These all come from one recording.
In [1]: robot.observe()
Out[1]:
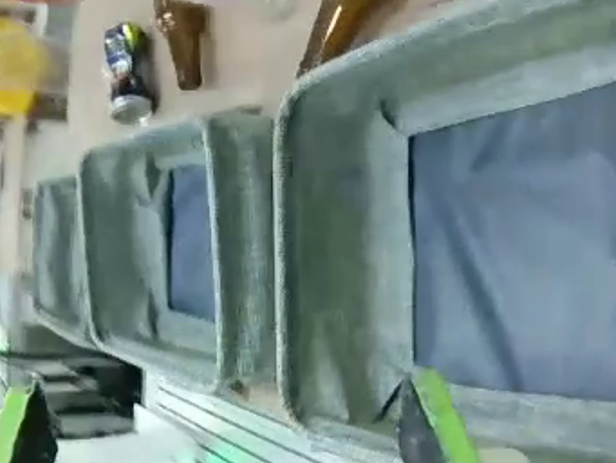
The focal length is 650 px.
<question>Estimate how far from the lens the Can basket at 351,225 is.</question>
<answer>452 millimetres</answer>
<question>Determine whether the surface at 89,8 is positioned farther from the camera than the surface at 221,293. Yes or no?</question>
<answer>Yes</answer>
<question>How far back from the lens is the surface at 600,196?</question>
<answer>319 millimetres</answer>
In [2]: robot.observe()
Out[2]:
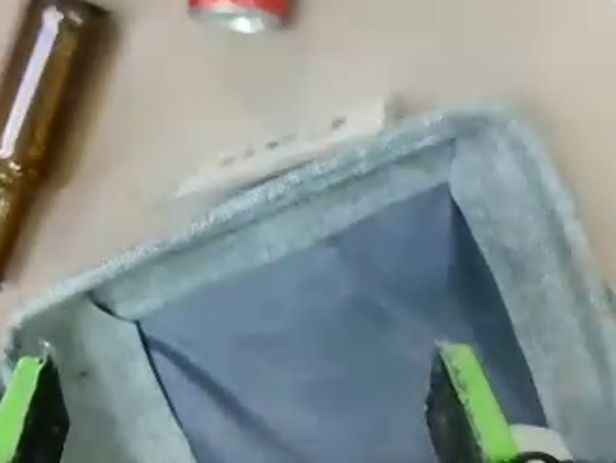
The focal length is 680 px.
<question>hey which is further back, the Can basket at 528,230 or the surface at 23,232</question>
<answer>The surface at 23,232</answer>
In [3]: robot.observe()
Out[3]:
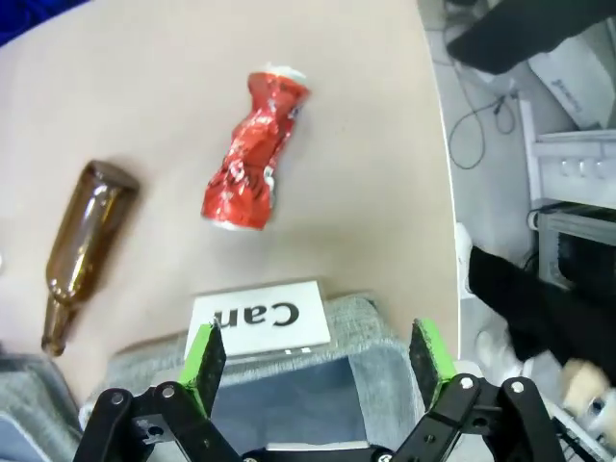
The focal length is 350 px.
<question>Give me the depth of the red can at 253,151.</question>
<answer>245 millimetres</answer>
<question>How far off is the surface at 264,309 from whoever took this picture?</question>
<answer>275 millimetres</answer>
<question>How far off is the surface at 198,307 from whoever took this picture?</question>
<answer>285 millimetres</answer>
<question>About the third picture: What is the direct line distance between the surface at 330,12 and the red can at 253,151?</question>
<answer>155 millimetres</answer>
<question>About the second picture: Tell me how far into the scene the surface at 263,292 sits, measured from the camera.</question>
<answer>377 millimetres</answer>
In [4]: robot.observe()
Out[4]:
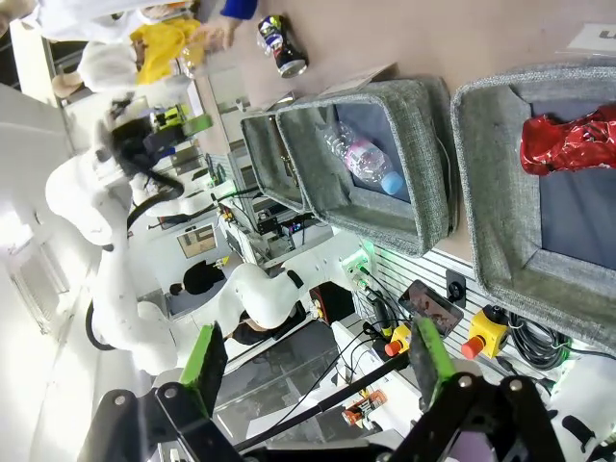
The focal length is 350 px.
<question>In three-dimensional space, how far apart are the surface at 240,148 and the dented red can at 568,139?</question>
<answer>2229 millimetres</answer>
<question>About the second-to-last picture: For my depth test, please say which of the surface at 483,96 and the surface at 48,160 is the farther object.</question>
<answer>The surface at 483,96</answer>
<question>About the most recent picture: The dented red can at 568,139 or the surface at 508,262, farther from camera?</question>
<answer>The surface at 508,262</answer>
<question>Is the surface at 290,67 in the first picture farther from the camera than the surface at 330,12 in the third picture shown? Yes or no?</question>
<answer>Yes</answer>
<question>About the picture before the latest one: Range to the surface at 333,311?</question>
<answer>282 millimetres</answer>
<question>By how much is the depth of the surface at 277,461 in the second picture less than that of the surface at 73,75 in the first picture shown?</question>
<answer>737 millimetres</answer>
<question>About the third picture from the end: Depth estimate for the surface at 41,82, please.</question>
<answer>354 millimetres</answer>
